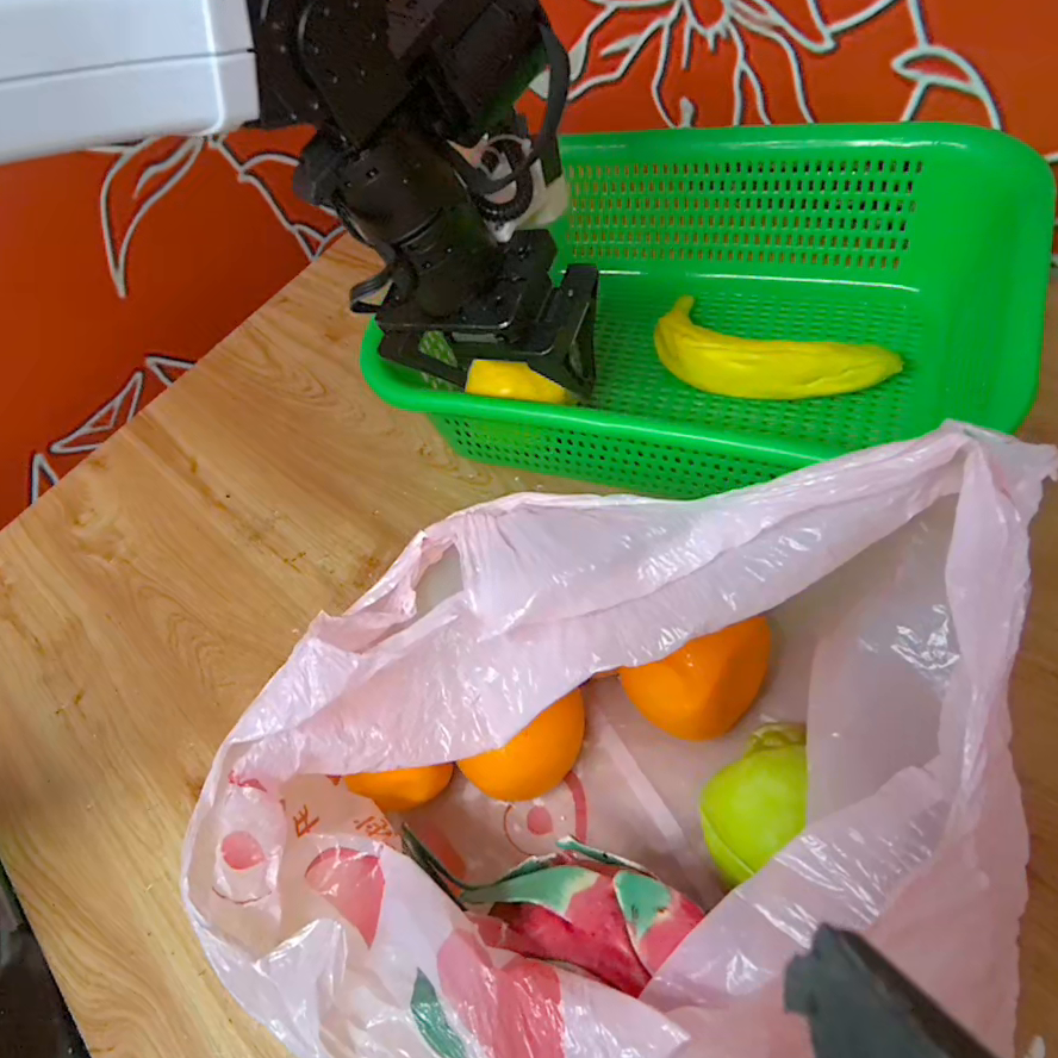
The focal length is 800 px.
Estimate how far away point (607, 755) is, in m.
0.42
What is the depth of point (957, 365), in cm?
46.9
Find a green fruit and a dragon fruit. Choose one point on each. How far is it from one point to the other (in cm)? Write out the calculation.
Green fruit: pixel (757, 803), depth ≈ 33.4 cm
Dragon fruit: pixel (578, 913), depth ≈ 31.3 cm
Gap across the image ≈ 8.5 cm
Depth gap = 33.4 - 31.3 = 2.1 cm
Total distance = √(gap across the image² + depth gap²) = √(8.5² + 2.1²) = 8.8 cm
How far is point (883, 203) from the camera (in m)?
0.52
